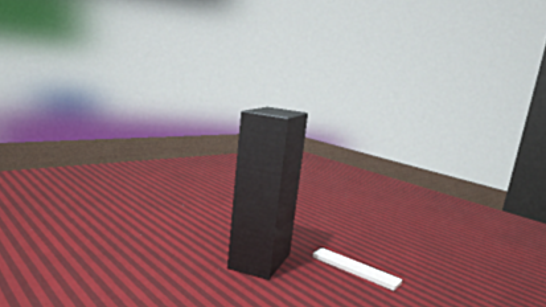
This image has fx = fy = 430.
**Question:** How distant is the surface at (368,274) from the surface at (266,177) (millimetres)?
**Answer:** 129

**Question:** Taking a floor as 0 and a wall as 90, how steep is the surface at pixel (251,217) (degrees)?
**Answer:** 90

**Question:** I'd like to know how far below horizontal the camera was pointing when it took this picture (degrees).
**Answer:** 12

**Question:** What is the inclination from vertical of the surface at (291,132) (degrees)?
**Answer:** 1

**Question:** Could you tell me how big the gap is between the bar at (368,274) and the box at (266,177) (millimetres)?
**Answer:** 22

